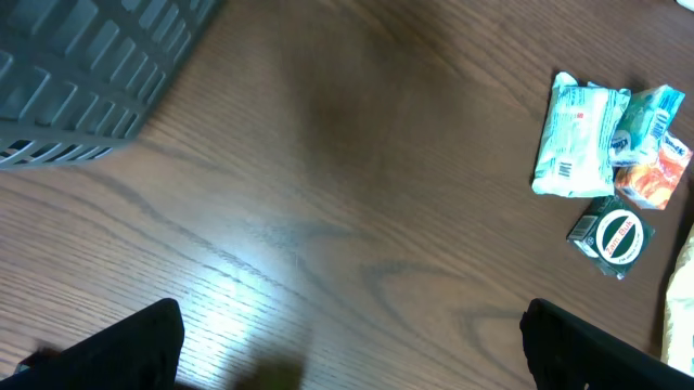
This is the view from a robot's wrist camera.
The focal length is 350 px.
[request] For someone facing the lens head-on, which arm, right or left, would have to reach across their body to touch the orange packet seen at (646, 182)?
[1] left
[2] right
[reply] [2]
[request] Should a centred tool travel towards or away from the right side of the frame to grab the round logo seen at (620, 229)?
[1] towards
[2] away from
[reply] [1]
